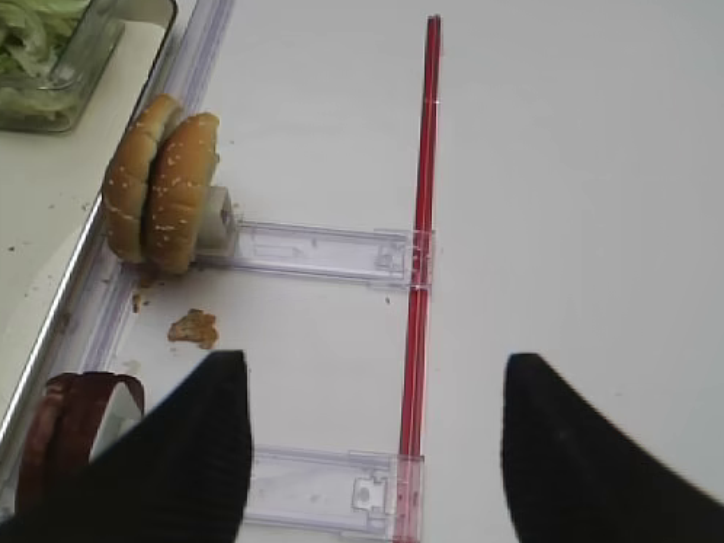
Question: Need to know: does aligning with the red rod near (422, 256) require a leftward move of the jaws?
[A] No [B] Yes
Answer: A

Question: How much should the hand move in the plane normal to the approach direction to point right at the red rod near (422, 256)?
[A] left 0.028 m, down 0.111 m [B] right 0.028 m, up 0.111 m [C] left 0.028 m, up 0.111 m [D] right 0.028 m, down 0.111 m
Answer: D

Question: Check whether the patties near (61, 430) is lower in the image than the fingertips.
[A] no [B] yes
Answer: B

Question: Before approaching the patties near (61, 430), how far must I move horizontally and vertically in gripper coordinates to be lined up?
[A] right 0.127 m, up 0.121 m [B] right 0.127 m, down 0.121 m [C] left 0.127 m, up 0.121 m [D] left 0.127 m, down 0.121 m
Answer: D

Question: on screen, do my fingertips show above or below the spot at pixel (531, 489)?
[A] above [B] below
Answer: A

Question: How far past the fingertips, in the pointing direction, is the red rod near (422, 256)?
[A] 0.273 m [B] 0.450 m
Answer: A

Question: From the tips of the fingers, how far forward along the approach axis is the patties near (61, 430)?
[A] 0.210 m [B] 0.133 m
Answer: B

